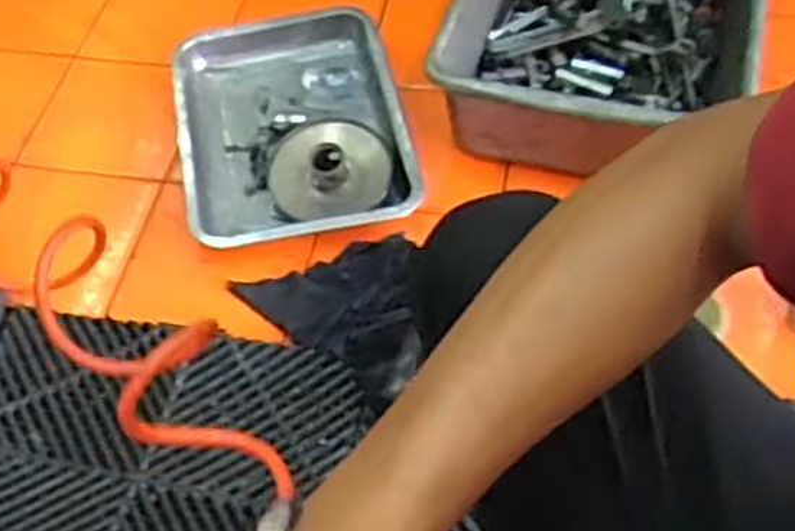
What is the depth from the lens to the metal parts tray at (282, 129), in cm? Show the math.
Edge pixels: (177, 147), (402, 107)
Actual size parallel to the image plane ≈ 27.4 cm
Apparent size = √((402 − 177)² + (147 − 107)²) = 229 px
Focal length ≈ 950 px
Distance = focal length × actual size / apparent size = 950 × 27.4 / 229 = 113.7 cm
